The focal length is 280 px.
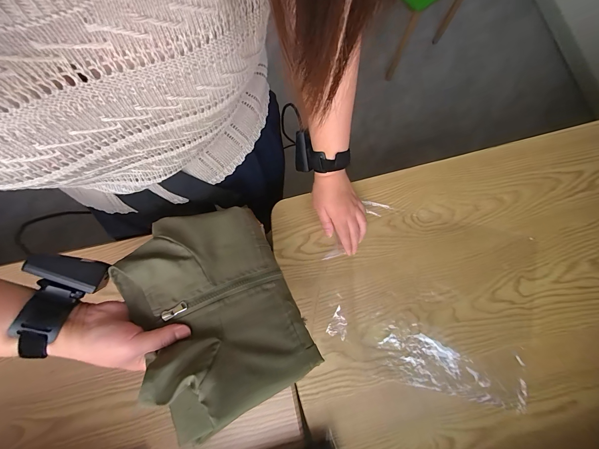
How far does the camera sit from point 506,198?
54.7cm

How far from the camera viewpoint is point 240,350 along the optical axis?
306 mm

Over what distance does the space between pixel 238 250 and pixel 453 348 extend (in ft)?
1.349

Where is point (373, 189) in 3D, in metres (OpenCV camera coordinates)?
(0.141, -0.067, 0.537)

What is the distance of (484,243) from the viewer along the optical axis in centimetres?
51.4

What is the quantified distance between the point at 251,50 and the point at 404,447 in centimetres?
58.8

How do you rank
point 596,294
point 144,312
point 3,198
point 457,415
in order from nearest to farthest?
point 144,312 < point 457,415 < point 596,294 < point 3,198

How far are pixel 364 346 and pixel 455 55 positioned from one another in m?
1.722

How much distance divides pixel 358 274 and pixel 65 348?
0.409m

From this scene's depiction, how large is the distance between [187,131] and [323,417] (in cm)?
47.9

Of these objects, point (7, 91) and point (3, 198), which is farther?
point (3, 198)

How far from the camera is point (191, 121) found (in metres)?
0.219

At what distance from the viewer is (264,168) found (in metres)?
0.471

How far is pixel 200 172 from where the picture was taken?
1.197 ft

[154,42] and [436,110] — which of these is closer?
[154,42]

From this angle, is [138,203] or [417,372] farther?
[417,372]

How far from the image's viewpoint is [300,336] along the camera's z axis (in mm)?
348

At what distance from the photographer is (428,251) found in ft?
1.695

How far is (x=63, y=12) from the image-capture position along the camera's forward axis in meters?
0.129

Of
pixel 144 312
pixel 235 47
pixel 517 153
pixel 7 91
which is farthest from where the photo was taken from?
pixel 517 153

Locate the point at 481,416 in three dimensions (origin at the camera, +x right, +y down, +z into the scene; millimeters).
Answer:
(301, 318, 462)

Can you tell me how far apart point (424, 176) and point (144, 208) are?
19.49 inches

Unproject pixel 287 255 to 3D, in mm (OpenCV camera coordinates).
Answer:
(-23, 57, 515)
